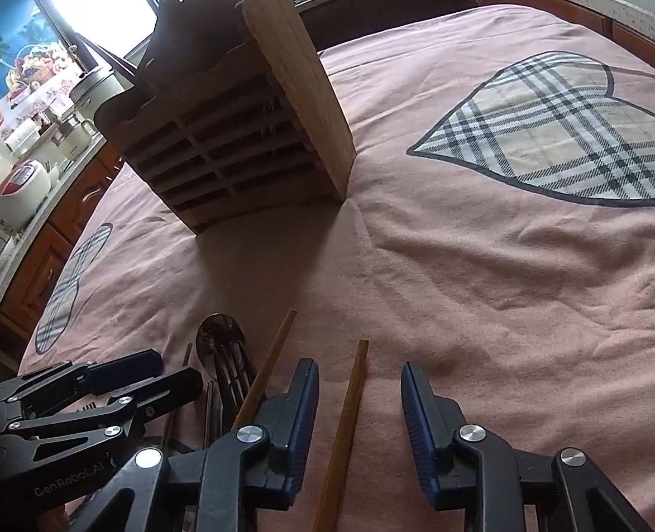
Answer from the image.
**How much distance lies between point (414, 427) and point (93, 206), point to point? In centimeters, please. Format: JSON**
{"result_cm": 139.1}

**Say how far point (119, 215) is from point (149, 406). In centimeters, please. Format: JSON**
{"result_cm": 37.8}

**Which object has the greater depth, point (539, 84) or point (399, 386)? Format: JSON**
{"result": "point (539, 84)"}

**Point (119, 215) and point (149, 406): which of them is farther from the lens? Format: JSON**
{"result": "point (119, 215)"}

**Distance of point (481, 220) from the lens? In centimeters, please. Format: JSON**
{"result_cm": 15.9}

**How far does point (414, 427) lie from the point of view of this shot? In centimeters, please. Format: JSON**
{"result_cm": 9.2}

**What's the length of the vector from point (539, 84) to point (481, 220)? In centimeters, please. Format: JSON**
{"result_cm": 15.5}

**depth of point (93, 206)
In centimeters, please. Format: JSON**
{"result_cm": 108.8}

